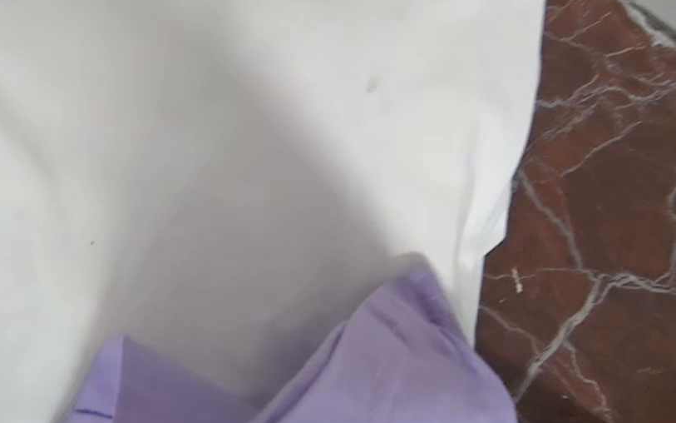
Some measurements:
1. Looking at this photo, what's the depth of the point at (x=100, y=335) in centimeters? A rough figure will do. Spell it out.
nineteen centimetres
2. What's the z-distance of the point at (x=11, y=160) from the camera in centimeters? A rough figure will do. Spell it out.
seventeen centimetres
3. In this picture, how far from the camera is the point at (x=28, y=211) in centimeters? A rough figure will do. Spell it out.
eighteen centimetres
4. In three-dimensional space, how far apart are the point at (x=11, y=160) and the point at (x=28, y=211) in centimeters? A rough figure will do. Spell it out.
two centimetres
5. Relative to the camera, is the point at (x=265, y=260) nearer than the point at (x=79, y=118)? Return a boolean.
false
